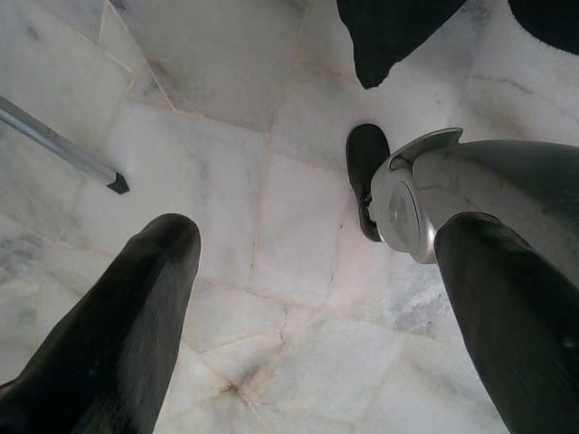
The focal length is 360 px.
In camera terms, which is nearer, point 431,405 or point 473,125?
point 473,125

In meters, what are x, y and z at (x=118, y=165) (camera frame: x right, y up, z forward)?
(-0.296, 0.091, 0.614)

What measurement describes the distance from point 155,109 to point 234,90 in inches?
5.36

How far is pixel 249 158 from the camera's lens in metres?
0.598

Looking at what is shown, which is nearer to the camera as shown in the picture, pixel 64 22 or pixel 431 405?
pixel 64 22

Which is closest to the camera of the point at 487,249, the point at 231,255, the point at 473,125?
the point at 487,249

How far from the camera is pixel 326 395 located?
2.276 feet

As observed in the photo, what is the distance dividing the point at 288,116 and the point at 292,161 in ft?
0.236

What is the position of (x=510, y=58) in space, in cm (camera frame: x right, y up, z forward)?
(32.4, 24.1, 53.7)

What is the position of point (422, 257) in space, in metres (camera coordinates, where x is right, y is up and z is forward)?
(0.096, -0.028, 0.268)

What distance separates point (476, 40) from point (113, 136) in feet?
1.938

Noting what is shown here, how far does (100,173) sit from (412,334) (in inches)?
23.32

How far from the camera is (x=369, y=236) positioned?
603 millimetres

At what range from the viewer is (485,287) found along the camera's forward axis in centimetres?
7.8

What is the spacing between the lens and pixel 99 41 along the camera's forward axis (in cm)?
57.1

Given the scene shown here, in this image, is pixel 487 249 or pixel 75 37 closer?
pixel 487 249

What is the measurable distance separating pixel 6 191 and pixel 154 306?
0.752 m

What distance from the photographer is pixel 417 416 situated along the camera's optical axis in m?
0.687

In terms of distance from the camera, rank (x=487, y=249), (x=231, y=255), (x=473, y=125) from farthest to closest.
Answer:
(x=231, y=255), (x=473, y=125), (x=487, y=249)

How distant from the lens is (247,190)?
0.610m

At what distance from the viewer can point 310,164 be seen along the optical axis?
0.593 metres

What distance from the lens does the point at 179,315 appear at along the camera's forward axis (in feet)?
0.279
